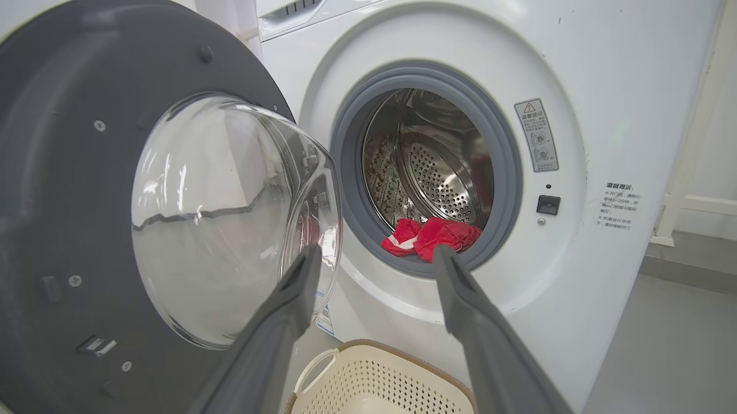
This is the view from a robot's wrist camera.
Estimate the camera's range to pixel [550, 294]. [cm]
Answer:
34.0 centimetres
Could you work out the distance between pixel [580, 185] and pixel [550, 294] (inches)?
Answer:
5.3 inches
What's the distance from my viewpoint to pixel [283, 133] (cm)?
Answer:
34.2 centimetres
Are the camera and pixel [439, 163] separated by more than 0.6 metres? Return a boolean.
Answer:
true
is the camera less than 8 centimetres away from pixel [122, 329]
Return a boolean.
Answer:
false
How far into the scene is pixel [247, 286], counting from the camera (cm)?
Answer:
30.4 centimetres
